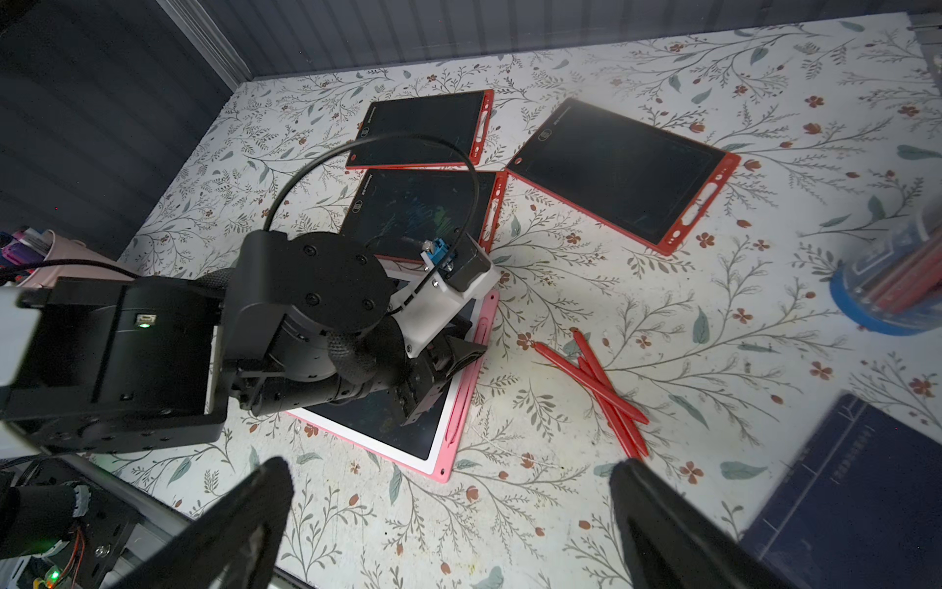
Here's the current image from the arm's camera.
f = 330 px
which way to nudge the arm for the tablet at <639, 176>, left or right right
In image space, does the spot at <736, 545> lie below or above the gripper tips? below
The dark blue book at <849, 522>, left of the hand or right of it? right
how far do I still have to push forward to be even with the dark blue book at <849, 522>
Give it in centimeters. 7.3 centimeters
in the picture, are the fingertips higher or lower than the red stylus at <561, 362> lower
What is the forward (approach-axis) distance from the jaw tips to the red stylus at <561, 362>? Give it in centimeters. 19.4 centimeters
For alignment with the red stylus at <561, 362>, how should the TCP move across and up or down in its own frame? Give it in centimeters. right 9.8 centimeters and down 11.4 centimeters
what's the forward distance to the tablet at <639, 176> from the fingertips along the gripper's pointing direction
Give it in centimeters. 33.7 centimeters
